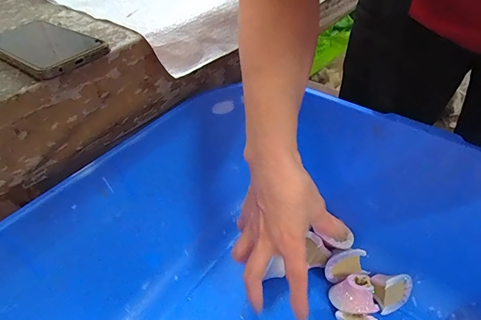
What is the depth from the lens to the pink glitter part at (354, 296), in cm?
38.2
